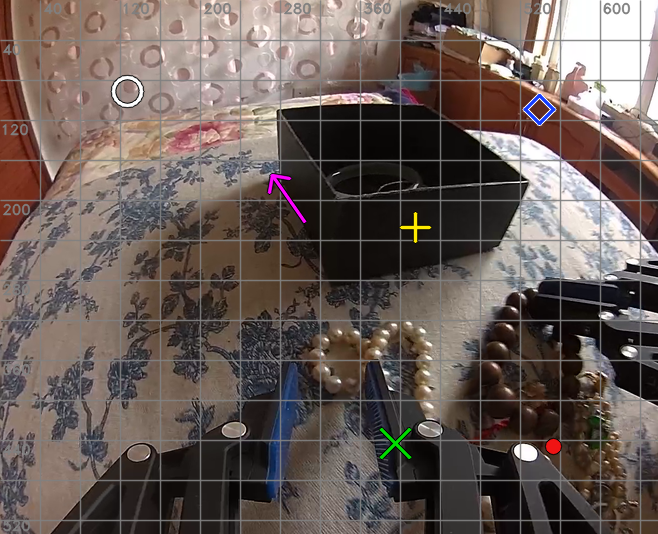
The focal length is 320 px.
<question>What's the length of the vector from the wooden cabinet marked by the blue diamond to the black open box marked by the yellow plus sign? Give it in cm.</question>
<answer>146.4 centimeters</answer>
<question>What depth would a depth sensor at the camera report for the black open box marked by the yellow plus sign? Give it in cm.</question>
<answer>15.7 centimeters</answer>
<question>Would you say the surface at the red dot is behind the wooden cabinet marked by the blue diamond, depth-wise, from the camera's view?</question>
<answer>no</answer>
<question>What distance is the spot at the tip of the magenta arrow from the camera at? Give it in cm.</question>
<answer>25.2 centimeters</answer>
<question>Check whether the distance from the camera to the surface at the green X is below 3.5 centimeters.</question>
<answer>no</answer>
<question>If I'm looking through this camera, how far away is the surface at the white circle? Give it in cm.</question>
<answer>142.6 centimeters</answer>
